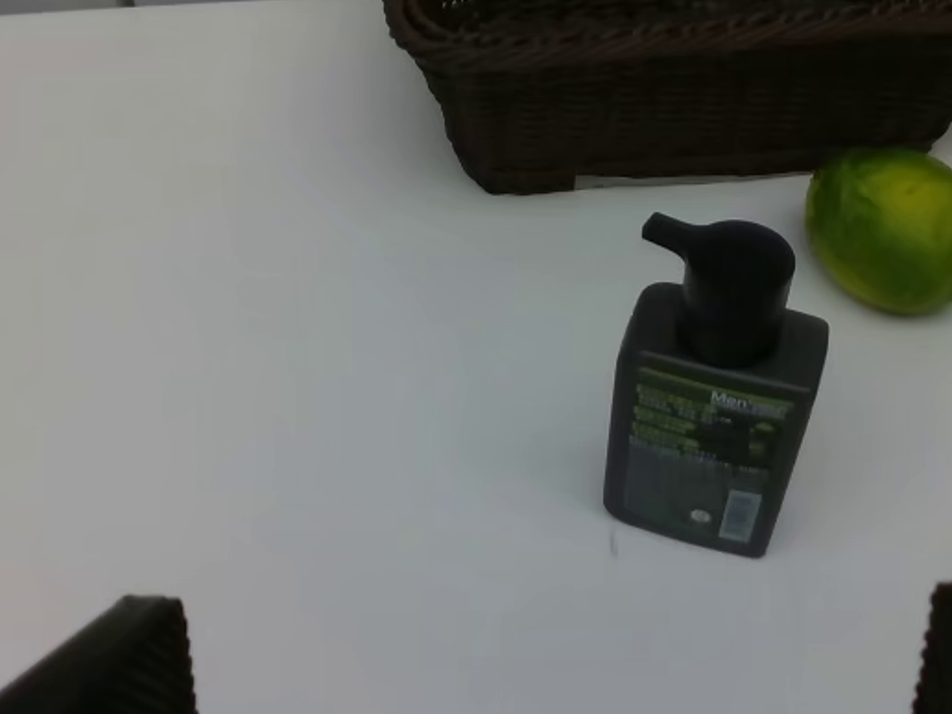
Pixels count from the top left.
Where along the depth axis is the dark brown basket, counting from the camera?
Estimated at 45.7 centimetres.
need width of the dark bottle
Just about 6.1 centimetres.
